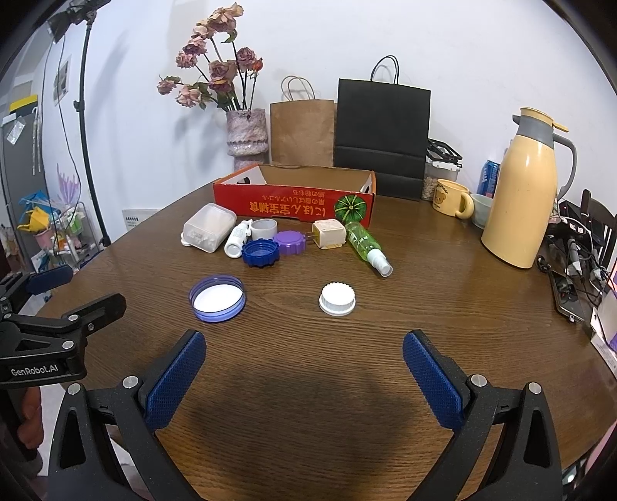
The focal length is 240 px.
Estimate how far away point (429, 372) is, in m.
0.078
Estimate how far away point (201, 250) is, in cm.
36.2
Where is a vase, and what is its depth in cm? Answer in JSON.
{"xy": [247, 129], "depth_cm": 59.6}
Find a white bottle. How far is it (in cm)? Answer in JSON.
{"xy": [238, 235], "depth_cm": 34.6}
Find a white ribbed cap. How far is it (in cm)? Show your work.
Location: (337, 300)
Endpoints: (319, 299), (354, 299)
Size in pixels = 354 - 319 = 35 px
True size ≈ 3.8 cm
Depth = focal length · true size / size in pixels = 240 · 3.8 / 35 = 26.1 cm
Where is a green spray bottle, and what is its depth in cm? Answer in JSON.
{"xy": [358, 237], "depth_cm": 34.2}
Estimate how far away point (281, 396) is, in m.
0.172
